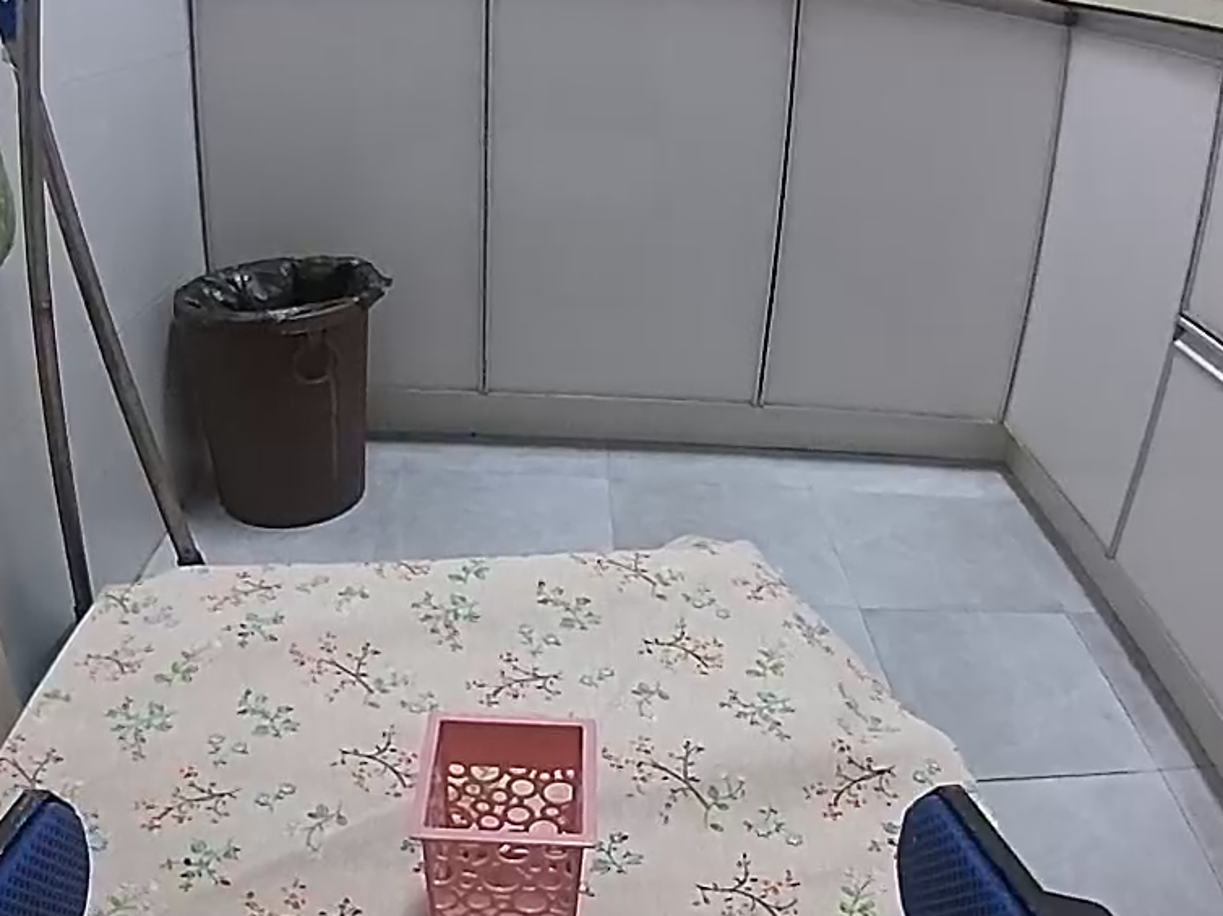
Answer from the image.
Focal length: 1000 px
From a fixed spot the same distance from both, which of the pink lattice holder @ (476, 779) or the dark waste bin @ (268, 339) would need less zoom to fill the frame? the dark waste bin
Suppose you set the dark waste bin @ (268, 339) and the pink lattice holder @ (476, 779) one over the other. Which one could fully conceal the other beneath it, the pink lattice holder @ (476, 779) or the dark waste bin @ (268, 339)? the dark waste bin
